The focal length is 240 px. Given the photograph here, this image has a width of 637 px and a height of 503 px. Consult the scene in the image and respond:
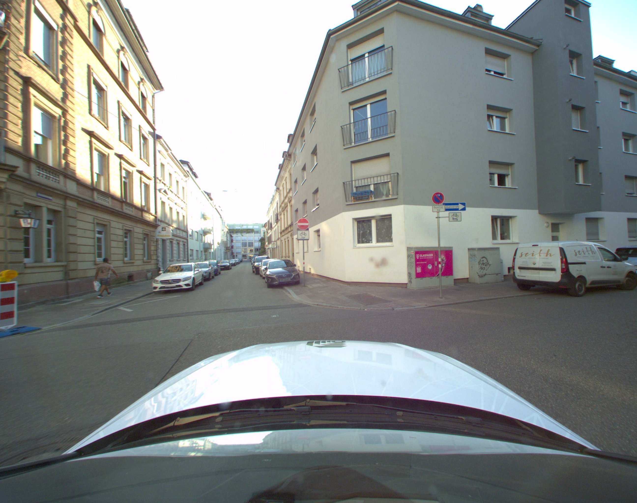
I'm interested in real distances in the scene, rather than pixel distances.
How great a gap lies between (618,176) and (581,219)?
4.59 metres

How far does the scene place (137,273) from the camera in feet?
54.2

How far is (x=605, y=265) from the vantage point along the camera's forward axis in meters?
8.02

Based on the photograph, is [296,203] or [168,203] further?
[168,203]

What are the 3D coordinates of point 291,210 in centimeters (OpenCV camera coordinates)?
(-331, -422, 2542)

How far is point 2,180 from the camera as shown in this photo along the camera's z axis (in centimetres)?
711

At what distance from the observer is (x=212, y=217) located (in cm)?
5247

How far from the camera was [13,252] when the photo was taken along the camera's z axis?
25.8 feet

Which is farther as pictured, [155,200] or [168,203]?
[168,203]

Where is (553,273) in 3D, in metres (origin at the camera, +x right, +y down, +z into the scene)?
(7.51, 0.76, 7.77)

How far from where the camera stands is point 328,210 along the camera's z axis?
1312 centimetres

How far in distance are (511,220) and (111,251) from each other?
2179cm

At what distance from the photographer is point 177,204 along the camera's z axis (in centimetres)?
2627

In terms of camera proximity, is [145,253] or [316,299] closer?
[316,299]

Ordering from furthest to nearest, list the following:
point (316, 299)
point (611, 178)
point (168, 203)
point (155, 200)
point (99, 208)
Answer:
point (168, 203) > point (155, 200) > point (611, 178) > point (99, 208) > point (316, 299)

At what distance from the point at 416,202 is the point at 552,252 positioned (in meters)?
4.71

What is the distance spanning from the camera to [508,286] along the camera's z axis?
966 cm

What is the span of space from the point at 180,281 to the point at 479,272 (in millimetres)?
13986

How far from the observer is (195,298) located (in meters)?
9.93

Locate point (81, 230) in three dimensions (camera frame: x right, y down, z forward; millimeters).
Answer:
(-11430, -927, 11306)

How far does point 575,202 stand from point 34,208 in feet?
76.9

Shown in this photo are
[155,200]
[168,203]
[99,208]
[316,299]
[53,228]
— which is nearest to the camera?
[316,299]

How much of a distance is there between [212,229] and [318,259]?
146 ft
